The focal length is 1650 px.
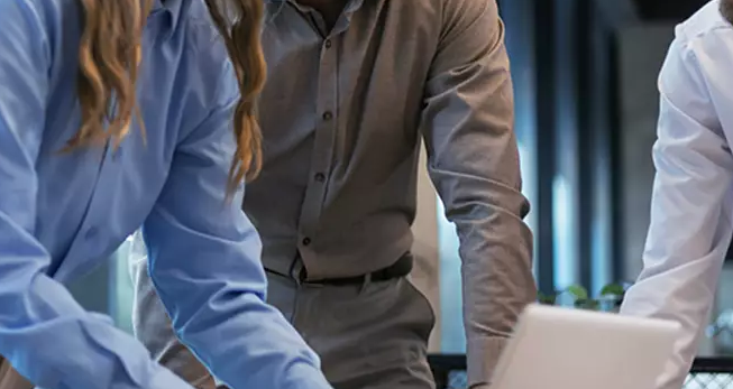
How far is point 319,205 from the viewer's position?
110 inches

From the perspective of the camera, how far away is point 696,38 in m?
2.74

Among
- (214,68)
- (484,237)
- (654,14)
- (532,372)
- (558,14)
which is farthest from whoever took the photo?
(654,14)

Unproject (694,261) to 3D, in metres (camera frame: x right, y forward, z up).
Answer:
(0.52, 2.68, -0.11)

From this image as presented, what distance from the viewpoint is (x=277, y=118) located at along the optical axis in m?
2.81

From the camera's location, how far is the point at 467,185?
2.75 metres

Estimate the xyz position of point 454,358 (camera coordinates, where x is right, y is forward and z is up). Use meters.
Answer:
(0.19, 3.66, -0.36)

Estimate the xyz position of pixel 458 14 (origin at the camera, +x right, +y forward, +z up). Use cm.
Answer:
(16, 288, 31)

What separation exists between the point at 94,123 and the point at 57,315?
0.26 meters

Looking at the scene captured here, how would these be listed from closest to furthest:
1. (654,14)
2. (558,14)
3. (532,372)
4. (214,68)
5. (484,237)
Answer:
1. (532,372)
2. (214,68)
3. (484,237)
4. (558,14)
5. (654,14)

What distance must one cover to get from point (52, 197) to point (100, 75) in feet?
0.52

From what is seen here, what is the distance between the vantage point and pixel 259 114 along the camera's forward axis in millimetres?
2812

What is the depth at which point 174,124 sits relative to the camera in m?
2.01

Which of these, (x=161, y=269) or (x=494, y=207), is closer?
(x=161, y=269)

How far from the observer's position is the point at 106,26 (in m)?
1.80

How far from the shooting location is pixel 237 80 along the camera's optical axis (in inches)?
83.6

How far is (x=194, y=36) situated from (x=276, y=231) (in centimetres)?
83

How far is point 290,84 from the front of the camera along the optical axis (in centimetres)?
281

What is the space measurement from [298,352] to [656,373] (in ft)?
1.51

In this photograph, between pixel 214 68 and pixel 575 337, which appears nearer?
pixel 575 337

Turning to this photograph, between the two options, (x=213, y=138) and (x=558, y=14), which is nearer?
(x=213, y=138)

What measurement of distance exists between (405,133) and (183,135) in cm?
89

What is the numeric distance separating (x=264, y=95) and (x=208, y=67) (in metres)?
0.77
